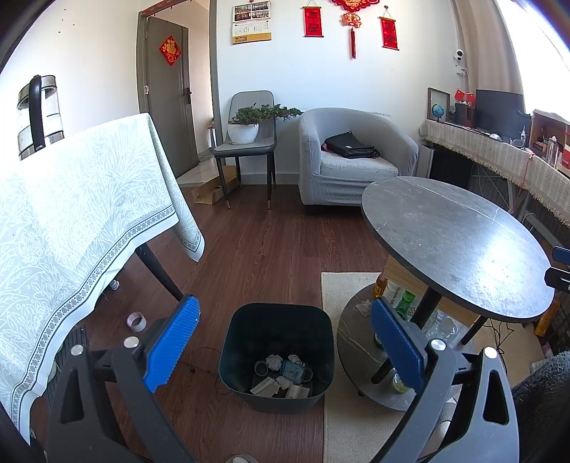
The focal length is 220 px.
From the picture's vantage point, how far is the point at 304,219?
4.458ft

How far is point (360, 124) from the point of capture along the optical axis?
1401 mm

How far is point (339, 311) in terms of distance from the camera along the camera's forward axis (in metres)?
0.779

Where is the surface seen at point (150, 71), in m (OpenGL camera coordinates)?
(-1.341, 1.665, -1.431)

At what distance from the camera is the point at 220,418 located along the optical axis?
0.451m

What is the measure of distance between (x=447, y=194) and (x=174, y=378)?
96.8cm

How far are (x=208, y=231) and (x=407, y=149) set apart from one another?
1282 millimetres

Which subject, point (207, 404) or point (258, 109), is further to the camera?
point (258, 109)

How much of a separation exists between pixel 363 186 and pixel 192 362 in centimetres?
119.3

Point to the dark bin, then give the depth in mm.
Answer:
(278, 356), 600 mm

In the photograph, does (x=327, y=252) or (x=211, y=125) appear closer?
(x=327, y=252)

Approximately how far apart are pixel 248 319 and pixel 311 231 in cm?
81.6

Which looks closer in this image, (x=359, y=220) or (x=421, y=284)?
(x=421, y=284)

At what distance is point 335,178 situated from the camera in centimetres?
117.2

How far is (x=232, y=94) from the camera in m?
1.478

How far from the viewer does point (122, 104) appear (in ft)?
4.256

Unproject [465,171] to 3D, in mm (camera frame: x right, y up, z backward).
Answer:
(1524, 536, -1296)

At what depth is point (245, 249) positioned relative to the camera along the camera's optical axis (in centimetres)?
112.8

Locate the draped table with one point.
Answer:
(71, 214)
